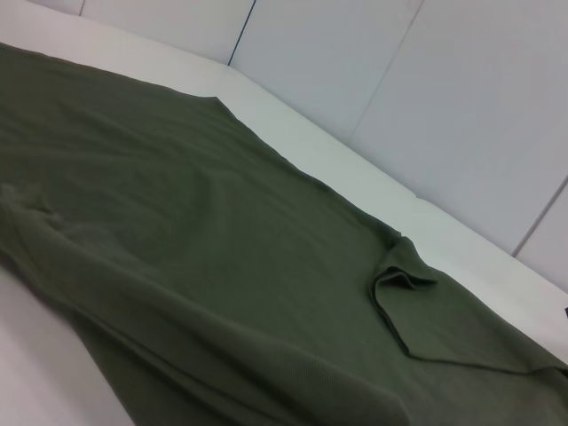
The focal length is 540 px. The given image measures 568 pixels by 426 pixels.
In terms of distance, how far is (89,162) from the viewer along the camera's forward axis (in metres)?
0.46

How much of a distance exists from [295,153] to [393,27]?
1.283 feet

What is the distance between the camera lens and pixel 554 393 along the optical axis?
46.5 cm

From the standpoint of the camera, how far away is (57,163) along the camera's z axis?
433 mm

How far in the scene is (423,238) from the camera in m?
0.74

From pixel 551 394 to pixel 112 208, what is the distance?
39.3cm

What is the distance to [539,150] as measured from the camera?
869mm

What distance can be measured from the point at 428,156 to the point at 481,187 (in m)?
0.11

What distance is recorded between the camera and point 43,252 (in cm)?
32.1

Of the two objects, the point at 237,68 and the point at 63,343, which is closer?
the point at 63,343

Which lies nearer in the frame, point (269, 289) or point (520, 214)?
point (269, 289)

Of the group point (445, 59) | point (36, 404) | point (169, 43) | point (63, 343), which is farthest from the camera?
point (169, 43)

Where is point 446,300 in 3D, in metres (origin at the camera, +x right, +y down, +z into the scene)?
(0.167, 0.083, 0.539)

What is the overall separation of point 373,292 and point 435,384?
10.6 cm

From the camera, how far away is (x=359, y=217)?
2.138 feet

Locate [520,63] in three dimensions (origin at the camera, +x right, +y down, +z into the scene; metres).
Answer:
(0.394, -0.250, 0.889)

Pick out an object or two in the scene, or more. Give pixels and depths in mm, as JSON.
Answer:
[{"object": "cloth", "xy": [177, 230], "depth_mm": 425}]

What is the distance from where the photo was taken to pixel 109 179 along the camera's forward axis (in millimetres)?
451
